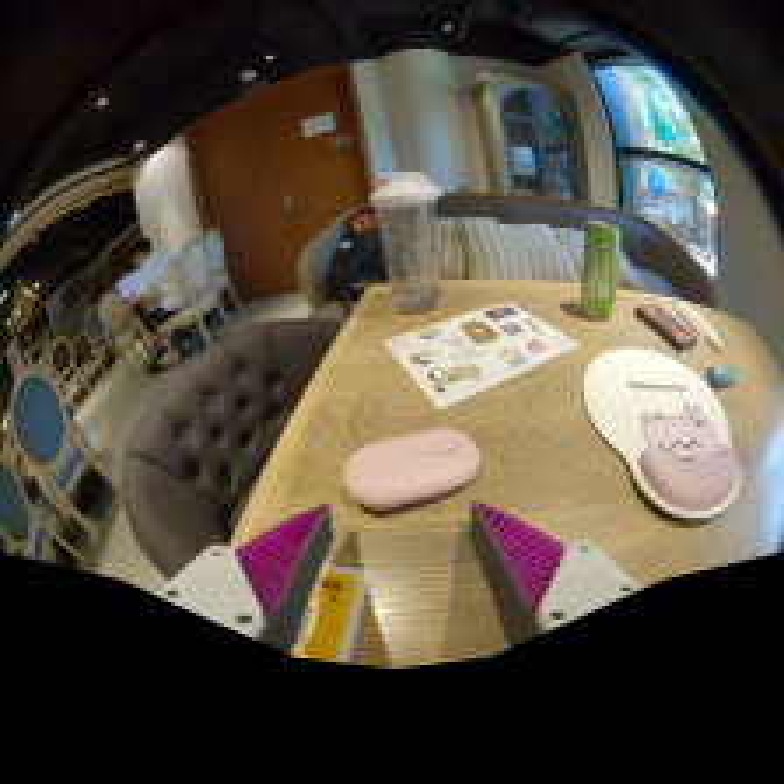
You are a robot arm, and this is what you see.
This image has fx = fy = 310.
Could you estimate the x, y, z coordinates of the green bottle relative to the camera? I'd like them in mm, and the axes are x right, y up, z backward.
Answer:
[289, 207, -302]
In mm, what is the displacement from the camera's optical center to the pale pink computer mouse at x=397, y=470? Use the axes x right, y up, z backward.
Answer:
[3, -59, -222]
